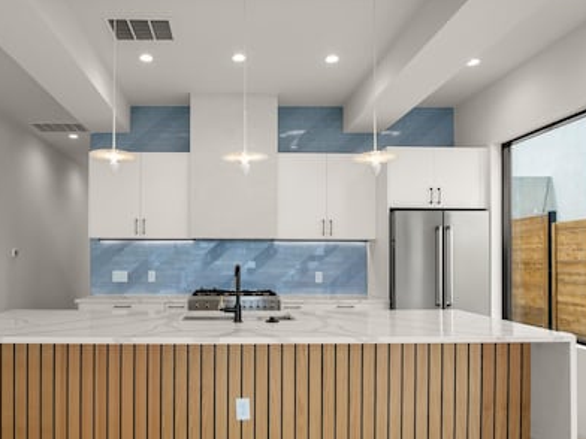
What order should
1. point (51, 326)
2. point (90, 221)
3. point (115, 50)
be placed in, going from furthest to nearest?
point (90, 221)
point (115, 50)
point (51, 326)

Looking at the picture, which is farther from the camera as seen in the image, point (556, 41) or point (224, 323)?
point (556, 41)

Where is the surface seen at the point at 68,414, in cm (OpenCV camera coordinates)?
(-120, 104, 258)

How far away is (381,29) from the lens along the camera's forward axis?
395 cm

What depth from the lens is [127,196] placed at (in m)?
5.13

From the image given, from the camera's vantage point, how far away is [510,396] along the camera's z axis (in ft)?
9.70

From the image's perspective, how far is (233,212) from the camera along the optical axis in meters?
5.18

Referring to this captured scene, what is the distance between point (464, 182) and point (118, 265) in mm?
3585

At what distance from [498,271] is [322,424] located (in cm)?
309

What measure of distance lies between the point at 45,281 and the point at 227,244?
10.1ft

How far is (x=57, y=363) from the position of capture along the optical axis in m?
2.59

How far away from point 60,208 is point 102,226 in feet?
9.70

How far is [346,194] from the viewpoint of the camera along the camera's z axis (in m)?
5.43

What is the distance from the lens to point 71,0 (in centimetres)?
325

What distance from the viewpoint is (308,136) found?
5.73 m

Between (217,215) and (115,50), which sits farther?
(217,215)

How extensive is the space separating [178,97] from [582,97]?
11.2 feet

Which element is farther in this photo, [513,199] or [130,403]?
[513,199]

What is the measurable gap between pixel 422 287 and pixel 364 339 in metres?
2.72

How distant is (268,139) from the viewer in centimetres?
526

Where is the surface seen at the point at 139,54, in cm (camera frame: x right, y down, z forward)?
(-125, -133, 416)

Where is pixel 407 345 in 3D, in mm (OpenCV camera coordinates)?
(609, 691, 2891)

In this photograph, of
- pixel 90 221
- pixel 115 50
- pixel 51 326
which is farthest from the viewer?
pixel 90 221
